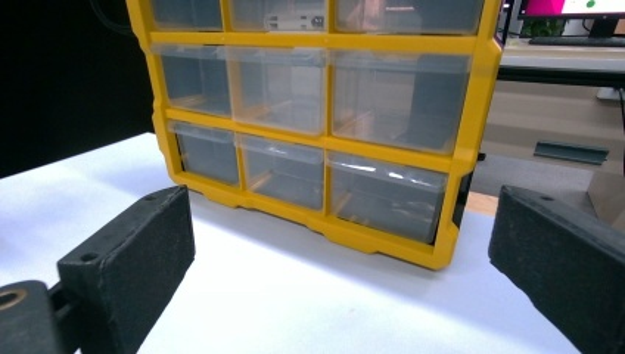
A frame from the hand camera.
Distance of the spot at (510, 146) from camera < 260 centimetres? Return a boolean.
True
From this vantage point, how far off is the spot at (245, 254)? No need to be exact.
Approx. 34 centimetres
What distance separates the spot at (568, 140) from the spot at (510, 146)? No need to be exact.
Approx. 18 centimetres
